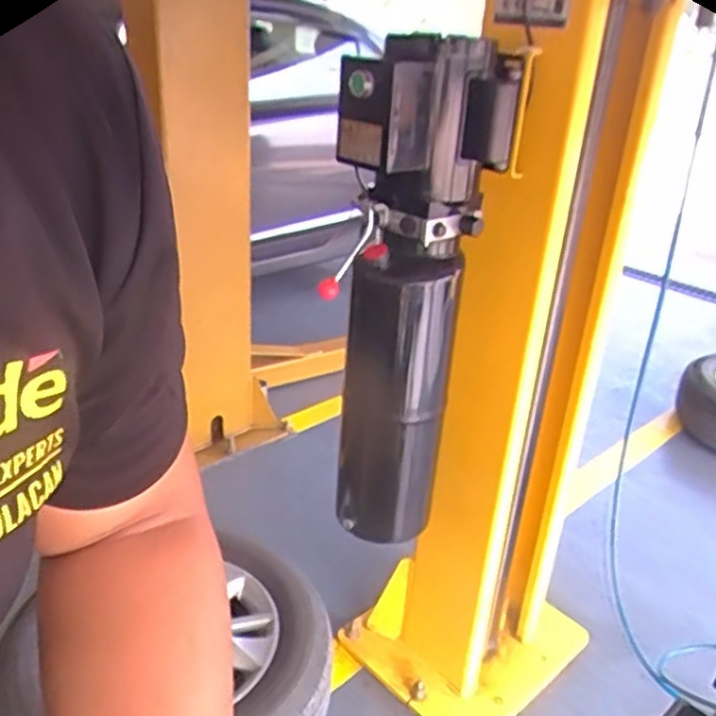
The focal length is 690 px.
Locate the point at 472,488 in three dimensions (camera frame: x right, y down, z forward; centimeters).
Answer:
(24.6, 28.1, 148.9)

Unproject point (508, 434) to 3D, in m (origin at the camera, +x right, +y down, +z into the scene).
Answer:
(0.305, 0.156, 1.406)

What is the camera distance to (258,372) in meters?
2.67

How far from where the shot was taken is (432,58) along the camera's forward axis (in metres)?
0.97

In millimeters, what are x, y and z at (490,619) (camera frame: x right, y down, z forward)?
(307, 604, 1604)

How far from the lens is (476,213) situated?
1064 millimetres

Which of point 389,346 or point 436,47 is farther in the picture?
point 389,346

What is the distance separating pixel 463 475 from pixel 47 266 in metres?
1.35

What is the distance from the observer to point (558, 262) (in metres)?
1.21

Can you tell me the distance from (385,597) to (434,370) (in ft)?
2.34

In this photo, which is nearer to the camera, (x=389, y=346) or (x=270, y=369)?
(x=389, y=346)

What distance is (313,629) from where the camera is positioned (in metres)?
1.42

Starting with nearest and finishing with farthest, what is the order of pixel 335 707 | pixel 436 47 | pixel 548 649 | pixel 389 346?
pixel 436 47, pixel 389 346, pixel 335 707, pixel 548 649

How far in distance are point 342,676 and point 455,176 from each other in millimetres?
1127

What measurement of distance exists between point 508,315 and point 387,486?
38.4cm

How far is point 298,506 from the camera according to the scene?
2.31 meters

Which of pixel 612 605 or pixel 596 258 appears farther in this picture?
pixel 612 605

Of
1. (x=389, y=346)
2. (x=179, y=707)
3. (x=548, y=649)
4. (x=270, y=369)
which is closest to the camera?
(x=179, y=707)

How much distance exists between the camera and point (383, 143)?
93.9 centimetres

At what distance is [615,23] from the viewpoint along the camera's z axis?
1.10m

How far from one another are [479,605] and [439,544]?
0.503 ft

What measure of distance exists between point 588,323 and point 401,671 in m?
0.86

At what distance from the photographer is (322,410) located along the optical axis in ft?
7.82
